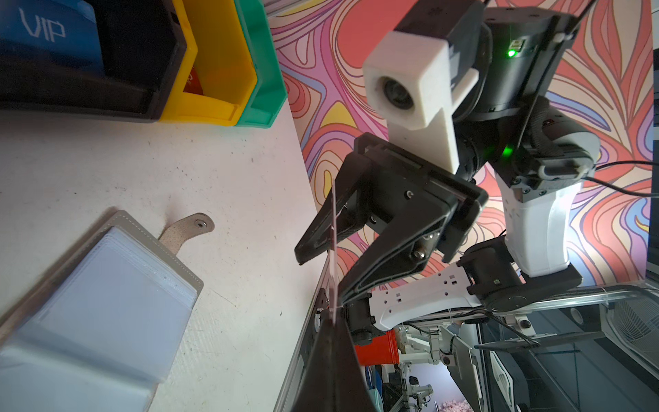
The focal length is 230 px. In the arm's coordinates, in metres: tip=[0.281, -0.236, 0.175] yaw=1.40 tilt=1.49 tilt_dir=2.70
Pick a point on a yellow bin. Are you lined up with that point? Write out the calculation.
Yellow bin: at (218, 52)
Going straight down, the gripper lands at: (47, 373)
Offset right in the picture ≈ -0.073 m (measured in the arm's xy plane; from this camera angle, the point appears right of the landing spot)
Offset up in the picture ≈ 0.290 m
Picture right, in the arm's axes = (cos(yaw), sin(yaw)) = (cos(1.40), sin(1.40)) = (0.170, 0.985)
Picture up, in the arm's axes = (-sin(yaw), cos(yaw)) = (-0.985, 0.170)
Move = offset right * picture right + offset up * picture up = -0.073 * (0.170, 0.985) + 0.290 * (-0.985, 0.170) = (-0.298, -0.023) m
Goal = tip + move = (0.281, -0.236) + (-0.298, -0.023) = (-0.017, -0.259) m
Length of the move = sqrt((-0.298)^2 + (-0.023)^2) = 0.299 m
Lined up (within 0.02 m)? 0.299 >= 0.02, so no
